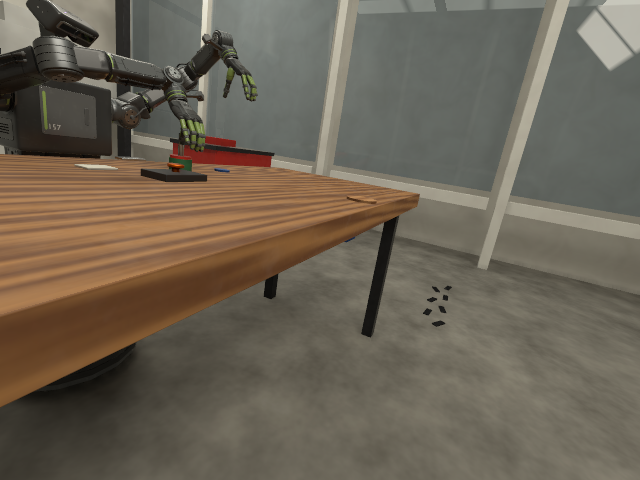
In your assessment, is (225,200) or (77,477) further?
(77,477)

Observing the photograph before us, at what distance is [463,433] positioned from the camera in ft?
4.171

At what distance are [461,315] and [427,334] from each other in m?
0.503

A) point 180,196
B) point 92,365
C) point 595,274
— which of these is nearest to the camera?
point 180,196

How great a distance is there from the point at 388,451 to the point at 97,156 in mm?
1525

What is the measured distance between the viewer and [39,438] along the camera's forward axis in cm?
99.6

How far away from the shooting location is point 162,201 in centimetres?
59.7

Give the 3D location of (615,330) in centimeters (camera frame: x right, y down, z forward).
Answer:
(231.0, 70.7, 249.6)

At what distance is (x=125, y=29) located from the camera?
17.127ft

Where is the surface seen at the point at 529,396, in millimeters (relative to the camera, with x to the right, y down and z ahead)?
(1021, 763, 1556)

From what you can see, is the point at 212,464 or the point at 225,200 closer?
the point at 225,200

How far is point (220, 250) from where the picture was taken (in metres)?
0.387

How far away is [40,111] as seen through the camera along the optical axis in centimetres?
99.0

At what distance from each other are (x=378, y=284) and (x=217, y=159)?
200.1 centimetres

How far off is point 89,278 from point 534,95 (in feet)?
12.967

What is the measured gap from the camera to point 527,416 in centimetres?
142.0

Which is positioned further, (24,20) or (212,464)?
(24,20)

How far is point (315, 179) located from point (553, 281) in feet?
11.045

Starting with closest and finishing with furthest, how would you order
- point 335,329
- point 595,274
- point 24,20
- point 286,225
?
point 286,225
point 335,329
point 595,274
point 24,20

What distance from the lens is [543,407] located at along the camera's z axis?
1.494 metres

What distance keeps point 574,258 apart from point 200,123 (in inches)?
172.28

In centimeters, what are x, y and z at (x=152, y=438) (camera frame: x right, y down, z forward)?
(-55.2, 65.4, 105.3)

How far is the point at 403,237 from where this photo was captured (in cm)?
457.7
